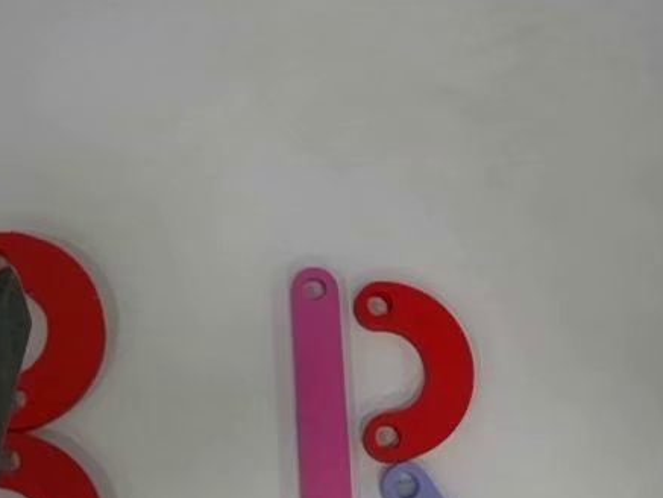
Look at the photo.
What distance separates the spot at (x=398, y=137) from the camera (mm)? approximately 404 millimeters
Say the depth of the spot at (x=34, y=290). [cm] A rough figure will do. approximately 35 centimeters
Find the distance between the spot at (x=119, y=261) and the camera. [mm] approximately 368 millimeters
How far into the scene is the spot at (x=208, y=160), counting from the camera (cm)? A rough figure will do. approximately 39 centimeters
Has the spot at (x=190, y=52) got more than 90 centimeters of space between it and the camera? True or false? false
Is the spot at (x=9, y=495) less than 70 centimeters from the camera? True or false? true
